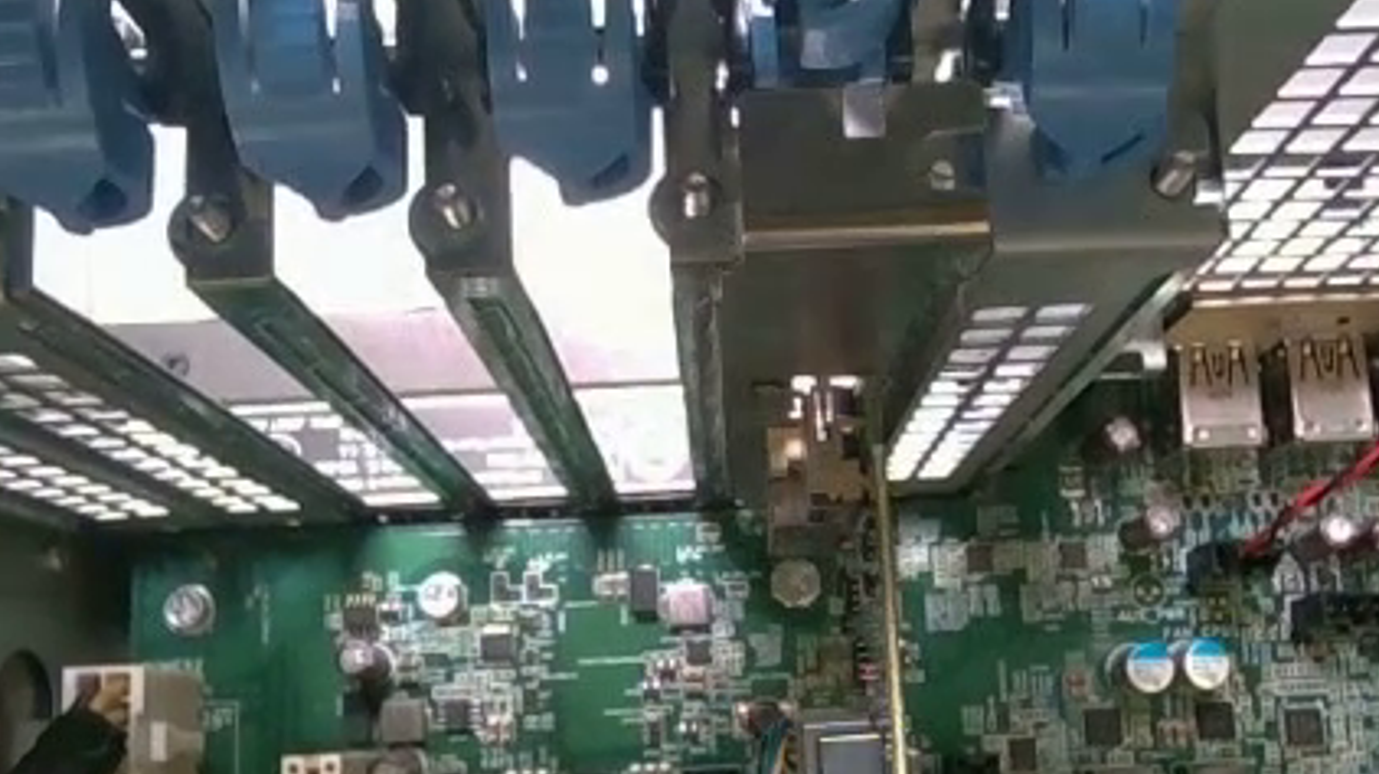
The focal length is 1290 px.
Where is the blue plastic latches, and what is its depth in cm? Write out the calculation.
Position in the image: (292, 50)
Edge pixels: (223, 88), (383, 55)
Size in pixels = √((383 − 223)² + (88 − 55)²) = 163 px
Real size ≈ 1.2 cm
Depth = focal length × real size / size in pixels = 1290 × 1.2 / 163 = 9.5 cm
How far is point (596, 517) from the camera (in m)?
0.215
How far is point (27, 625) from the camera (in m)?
0.195
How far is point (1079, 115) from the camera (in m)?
0.099
